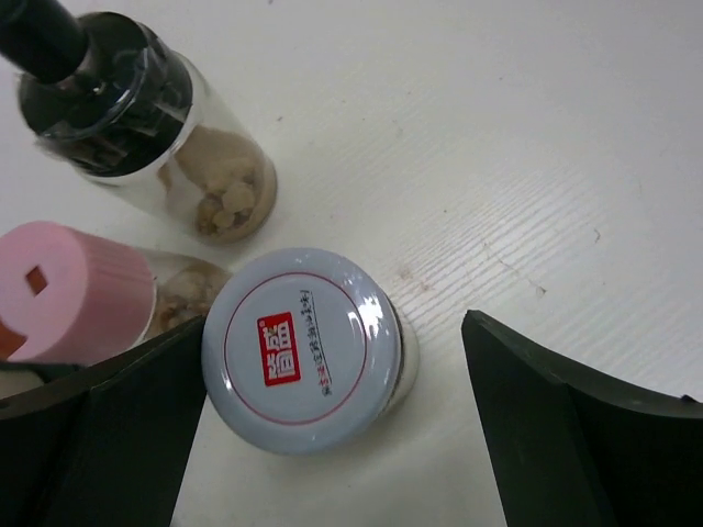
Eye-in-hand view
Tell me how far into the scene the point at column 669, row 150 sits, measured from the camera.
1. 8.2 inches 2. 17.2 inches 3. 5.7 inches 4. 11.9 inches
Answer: 1
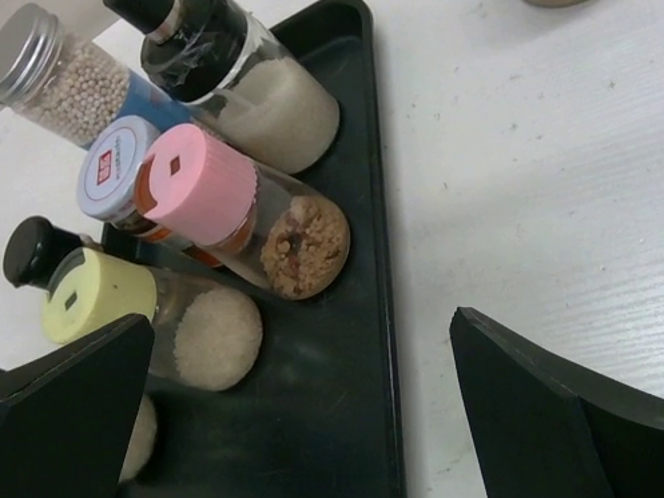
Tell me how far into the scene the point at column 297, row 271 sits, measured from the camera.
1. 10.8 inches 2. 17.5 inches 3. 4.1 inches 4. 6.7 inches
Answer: 1
